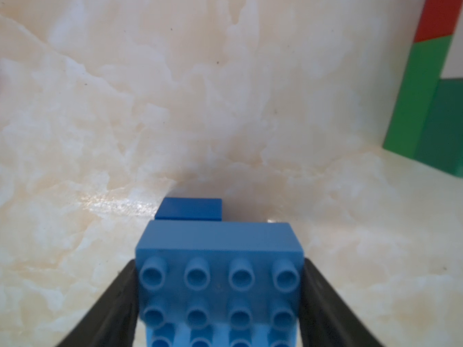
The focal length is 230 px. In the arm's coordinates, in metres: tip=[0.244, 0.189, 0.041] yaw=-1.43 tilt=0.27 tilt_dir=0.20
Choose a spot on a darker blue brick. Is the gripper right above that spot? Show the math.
Darker blue brick: pixel (189, 209)
Where the gripper would land: (220, 277)
Gap right in the picture ≈ -0.015 m
Gap up in the picture ≈ 0.019 m
Picture right, in the arm's axes = (cos(yaw), sin(yaw)) = (cos(-1.43), sin(-1.43)) = (0.140, -0.990)
Picture up, in the arm's axes = (-sin(yaw), cos(yaw)) = (0.990, 0.140)
Move = gap right × picture right + gap up × picture up = -0.015 × (0.140, -0.990) + 0.019 × (0.990, 0.140) = (0.017, 0.018) m
Target = tip + move = (0.244, 0.189) + (0.017, 0.018) = (0.261, 0.207) m
Length of the move = √(0.017² + 0.018²) = 0.025 m
Lined up (within 0.02 m)? 0.025 ≥ 0.02, so no
